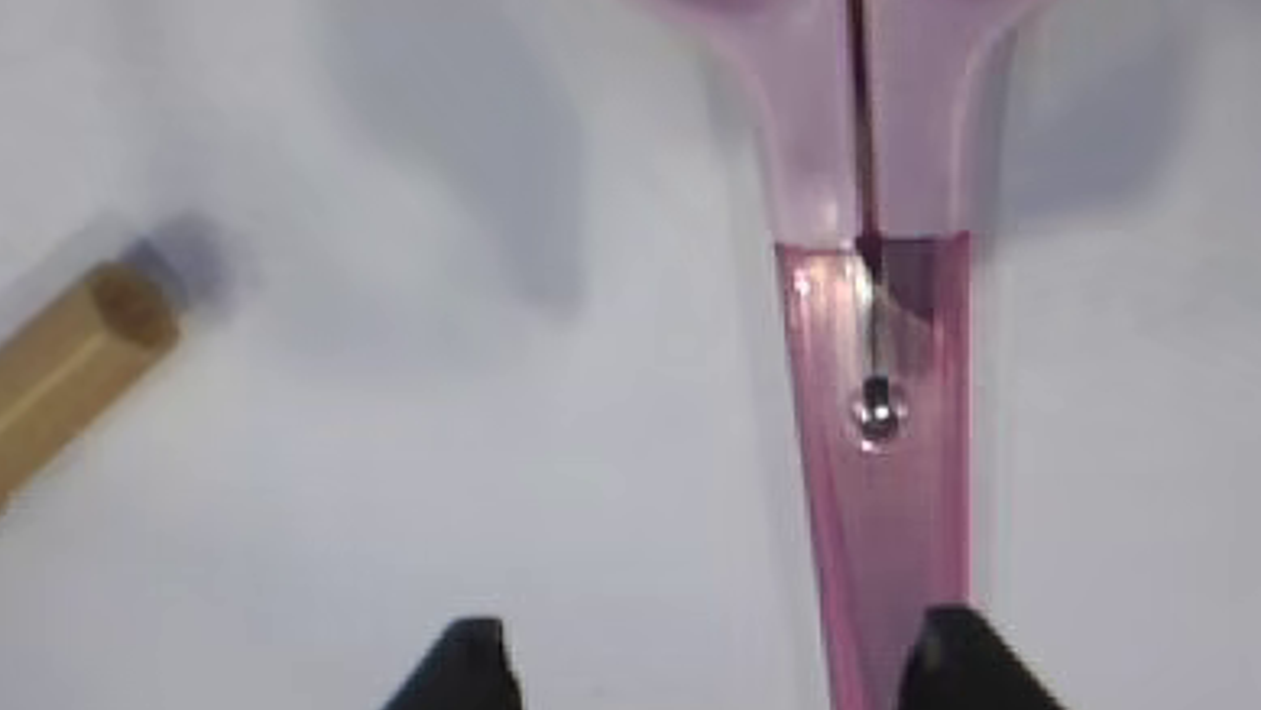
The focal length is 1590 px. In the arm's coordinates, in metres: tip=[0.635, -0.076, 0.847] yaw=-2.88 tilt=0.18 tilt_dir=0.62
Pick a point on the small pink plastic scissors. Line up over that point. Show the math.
Small pink plastic scissors: at (863, 192)
Spot straight below the gripper: (764, 359)
Error right in the picture ≈ 0.010 m
Error up in the picture ≈ 0.020 m
Picture right, in the arm's axes = (cos(yaw), sin(yaw)) = (cos(-2.88), sin(-2.88)) = (-0.966, -0.259)
Picture up, in the arm's axes = (-sin(yaw), cos(yaw)) = (0.259, -0.966)
Move = error right × picture right + error up × picture up = 0.010 × (-0.966, -0.259) + 0.020 × (0.259, -0.966) = (-0.004, -0.022) m
New position = tip + move = (0.635, -0.076) + (-0.004, -0.022) = (0.631, -0.098) m
Distance to move = √((-0.004)² + (-0.022)²) = 0.022 m
Already lined up (within 0.02 m)? 0.022 ≥ 0.02, so no
